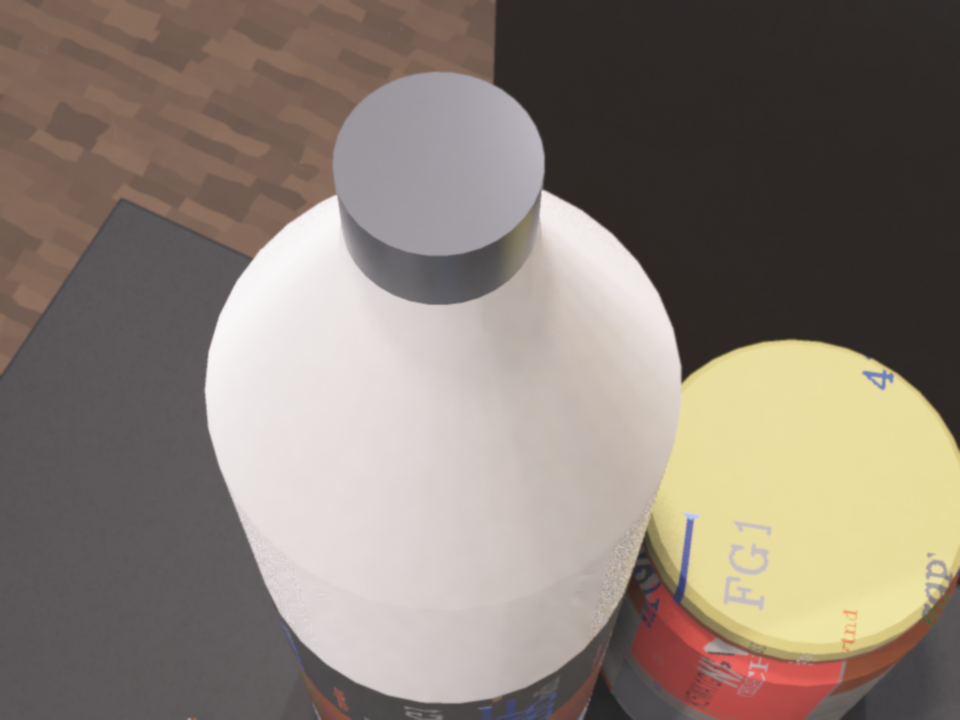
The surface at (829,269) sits 106.8 centimetres from the camera.
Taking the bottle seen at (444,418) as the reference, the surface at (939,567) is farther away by 13.4 centimetres.
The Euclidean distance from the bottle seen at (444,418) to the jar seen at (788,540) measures 16.2 centimetres.
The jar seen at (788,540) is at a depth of 39.9 centimetres.
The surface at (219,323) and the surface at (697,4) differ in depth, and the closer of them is the surface at (219,323).
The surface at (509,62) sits 103.5 centimetres from the camera.
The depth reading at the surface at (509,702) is 37.1 centimetres.
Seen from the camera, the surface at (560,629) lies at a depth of 32.8 centimetres.
